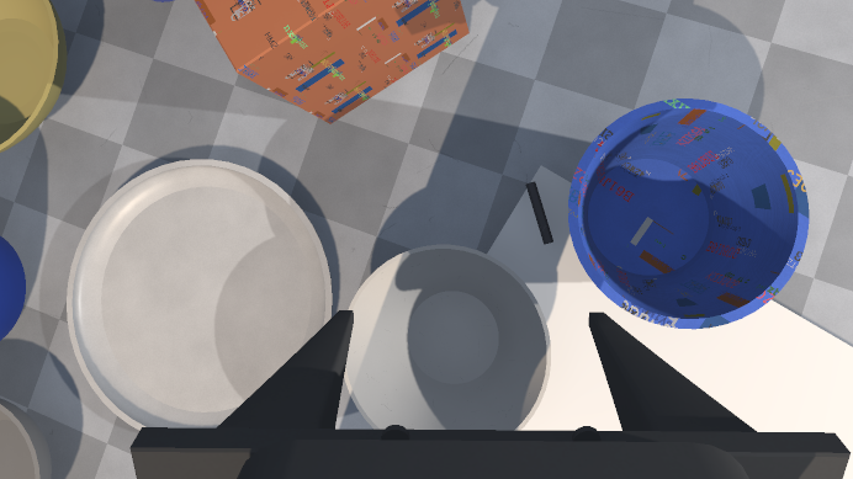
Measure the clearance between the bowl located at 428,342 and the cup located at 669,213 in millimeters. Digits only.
30

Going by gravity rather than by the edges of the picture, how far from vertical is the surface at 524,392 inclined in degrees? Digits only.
30

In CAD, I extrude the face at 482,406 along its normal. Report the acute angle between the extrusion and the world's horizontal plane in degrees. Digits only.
32

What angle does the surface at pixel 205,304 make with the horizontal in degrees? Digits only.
0

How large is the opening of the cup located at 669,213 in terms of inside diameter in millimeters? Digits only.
87

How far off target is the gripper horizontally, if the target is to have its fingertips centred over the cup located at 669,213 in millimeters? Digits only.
86

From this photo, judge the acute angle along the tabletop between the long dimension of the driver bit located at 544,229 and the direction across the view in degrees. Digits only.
74

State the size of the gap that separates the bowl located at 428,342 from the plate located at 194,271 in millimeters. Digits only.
31

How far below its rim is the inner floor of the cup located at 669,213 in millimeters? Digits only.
82

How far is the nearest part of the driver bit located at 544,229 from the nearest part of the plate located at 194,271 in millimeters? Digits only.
120

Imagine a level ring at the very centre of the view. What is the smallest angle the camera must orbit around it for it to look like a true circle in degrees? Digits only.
9

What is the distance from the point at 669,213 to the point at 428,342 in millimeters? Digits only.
150

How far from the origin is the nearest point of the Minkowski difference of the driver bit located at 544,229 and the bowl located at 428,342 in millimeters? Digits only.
38

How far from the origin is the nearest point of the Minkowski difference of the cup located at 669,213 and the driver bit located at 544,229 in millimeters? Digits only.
16

